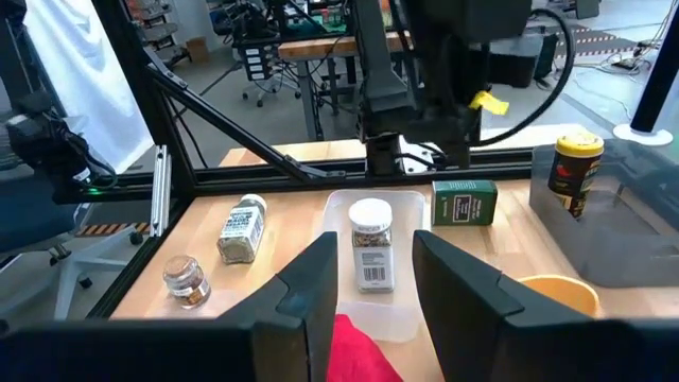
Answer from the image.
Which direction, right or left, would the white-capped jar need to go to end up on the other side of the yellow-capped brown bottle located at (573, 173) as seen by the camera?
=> right
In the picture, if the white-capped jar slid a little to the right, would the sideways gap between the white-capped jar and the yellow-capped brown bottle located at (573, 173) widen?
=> no
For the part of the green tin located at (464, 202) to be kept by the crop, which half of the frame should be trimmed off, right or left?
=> left
